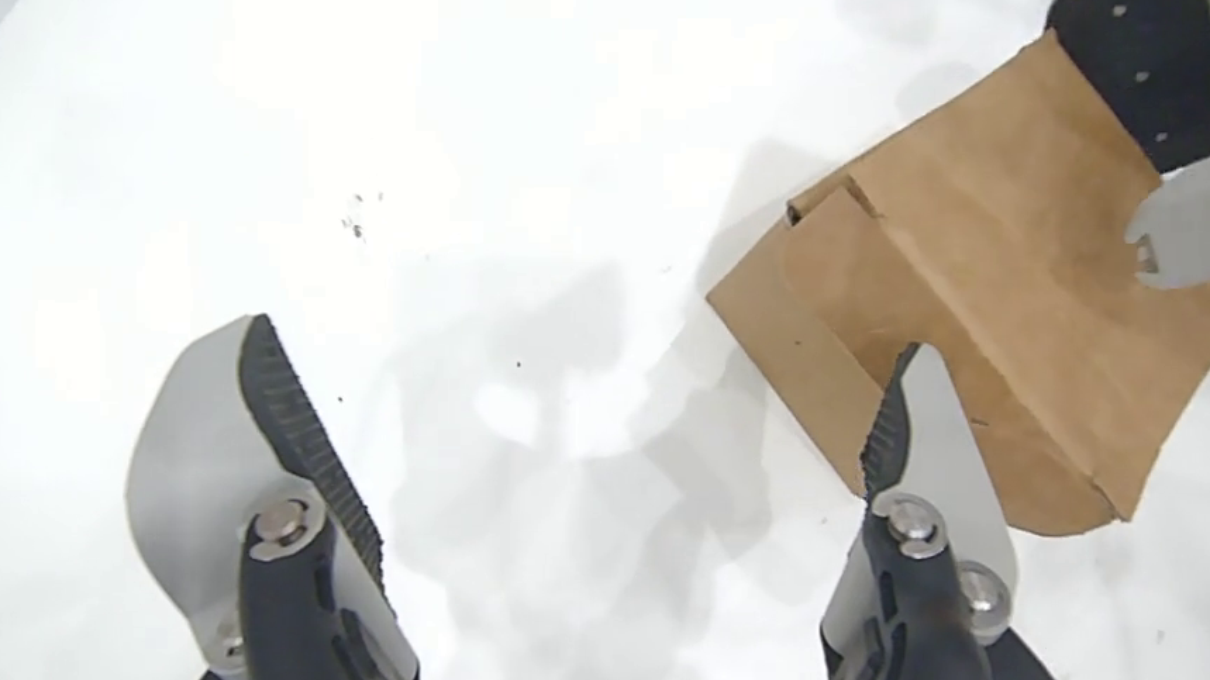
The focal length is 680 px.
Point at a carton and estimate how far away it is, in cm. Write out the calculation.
Location: (974, 310)
Edge pixels: (869, 150), (1134, 509)
Size in the image = sqrt((1134 - 869)**2 + (509 - 150)**2) = 446 px
Physical size ~ 8.4 cm
Distance from the camera = focal length * physical size / size in the image = 680 * 8.4 / 446 = 12.8 cm
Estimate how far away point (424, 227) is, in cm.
21.0
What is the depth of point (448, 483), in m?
0.199
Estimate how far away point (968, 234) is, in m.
0.130
